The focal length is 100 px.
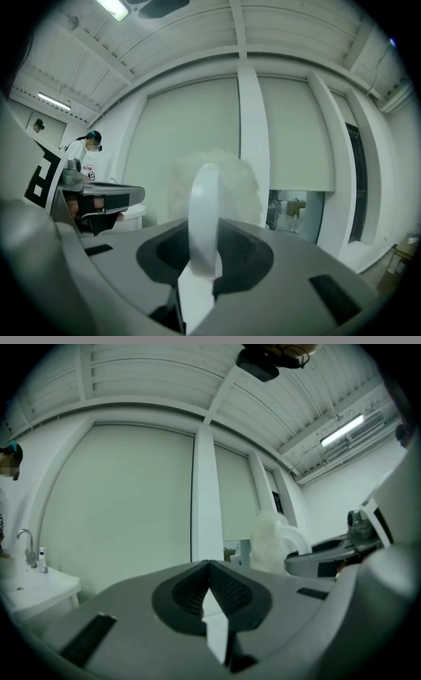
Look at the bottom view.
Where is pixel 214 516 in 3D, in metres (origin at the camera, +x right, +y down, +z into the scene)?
(0.018, 0.045, 0.772)

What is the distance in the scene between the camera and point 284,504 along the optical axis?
5.849 feet

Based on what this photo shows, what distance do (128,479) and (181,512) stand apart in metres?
0.550

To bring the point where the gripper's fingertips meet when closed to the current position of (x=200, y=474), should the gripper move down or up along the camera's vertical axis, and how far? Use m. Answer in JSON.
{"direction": "up", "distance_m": 0.374}

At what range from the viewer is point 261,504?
4.421 ft

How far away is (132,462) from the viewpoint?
724 mm

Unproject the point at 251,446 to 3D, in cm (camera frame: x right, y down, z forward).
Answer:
(69.3, -114.8, 150.4)

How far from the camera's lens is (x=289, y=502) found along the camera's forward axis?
169.1 cm

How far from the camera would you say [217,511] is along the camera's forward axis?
2.629 feet

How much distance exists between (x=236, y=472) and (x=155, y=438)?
114.6cm

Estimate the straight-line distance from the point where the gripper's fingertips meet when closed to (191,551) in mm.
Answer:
681

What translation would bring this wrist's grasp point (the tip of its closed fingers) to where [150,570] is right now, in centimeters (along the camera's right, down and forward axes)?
(-43.8, 36.1, 44.7)

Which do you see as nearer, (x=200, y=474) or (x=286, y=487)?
(x=200, y=474)

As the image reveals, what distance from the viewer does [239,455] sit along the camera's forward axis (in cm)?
157.5

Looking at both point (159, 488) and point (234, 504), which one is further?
point (234, 504)

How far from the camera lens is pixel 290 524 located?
1.635m

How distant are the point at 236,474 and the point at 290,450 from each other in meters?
1.505

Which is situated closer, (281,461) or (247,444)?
(247,444)

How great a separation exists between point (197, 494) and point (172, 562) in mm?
552

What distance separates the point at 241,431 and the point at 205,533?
64.74 inches

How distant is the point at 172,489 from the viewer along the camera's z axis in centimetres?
83.9

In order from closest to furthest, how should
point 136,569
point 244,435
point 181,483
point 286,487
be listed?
point 136,569
point 181,483
point 244,435
point 286,487

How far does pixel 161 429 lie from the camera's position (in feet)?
3.301

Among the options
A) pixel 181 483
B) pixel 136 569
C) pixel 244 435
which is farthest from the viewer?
pixel 244 435

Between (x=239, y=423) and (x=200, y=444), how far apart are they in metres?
0.990

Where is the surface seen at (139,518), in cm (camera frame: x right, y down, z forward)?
(-54.4, 5.3, 63.6)

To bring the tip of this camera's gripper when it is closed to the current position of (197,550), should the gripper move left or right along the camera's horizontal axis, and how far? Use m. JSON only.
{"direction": "left", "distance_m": 0.112}
